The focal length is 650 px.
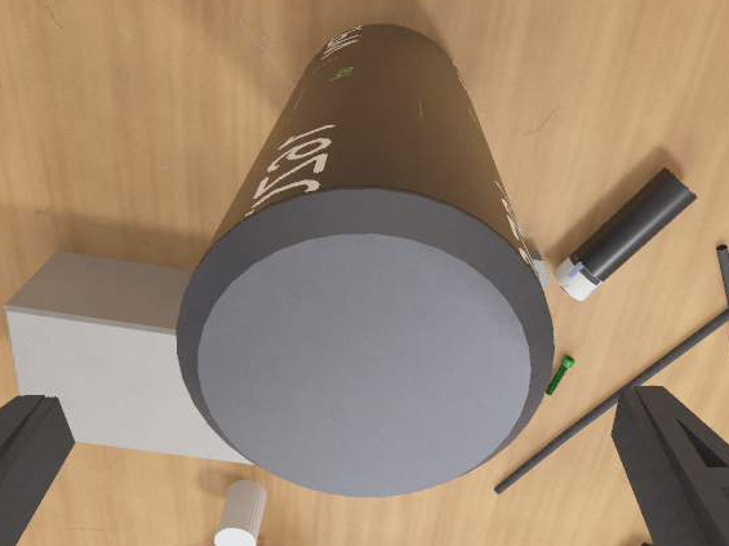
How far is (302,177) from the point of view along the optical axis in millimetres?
85

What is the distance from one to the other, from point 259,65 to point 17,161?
3.47 inches

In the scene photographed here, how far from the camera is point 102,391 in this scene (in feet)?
0.705

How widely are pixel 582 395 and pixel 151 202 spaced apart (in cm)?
17.9

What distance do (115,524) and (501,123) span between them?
0.250 m

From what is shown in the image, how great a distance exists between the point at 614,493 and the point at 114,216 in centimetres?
23.7

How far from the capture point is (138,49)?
0.654 ft

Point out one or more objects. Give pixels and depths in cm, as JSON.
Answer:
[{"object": "can", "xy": [369, 284], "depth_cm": 8.0}, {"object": "battery", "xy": [623, 234], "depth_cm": 20.7}, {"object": "bolt", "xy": [560, 373], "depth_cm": 24.7}, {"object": "cap", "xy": [240, 518], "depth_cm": 26.9}]

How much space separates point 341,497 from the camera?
0.953 feet

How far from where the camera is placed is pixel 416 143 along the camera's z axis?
9.6cm

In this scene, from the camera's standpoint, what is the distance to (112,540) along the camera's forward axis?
1.018ft

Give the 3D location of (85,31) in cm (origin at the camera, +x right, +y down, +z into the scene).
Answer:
(-8.2, -7.1, 19.7)

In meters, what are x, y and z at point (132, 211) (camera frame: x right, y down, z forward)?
(-0.079, -0.021, 0.225)

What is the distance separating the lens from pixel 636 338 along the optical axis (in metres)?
0.242

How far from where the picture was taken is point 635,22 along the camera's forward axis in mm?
188
